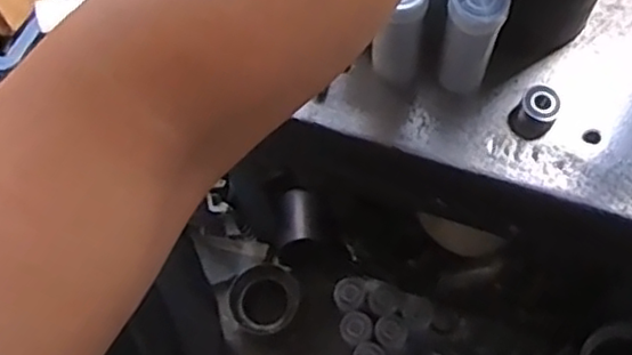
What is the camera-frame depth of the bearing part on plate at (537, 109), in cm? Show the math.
Edges: (553, 89), (518, 136)
Physical span parallel to the image plane ≈ 5.0 cm
Span in the image = √((553 - 518)² + (136 - 89)²) = 59 px
Focal length ≈ 700 px
Distance = focal length × physical span / span in the image = 700 × 5.0 / 59 = 59.3 cm
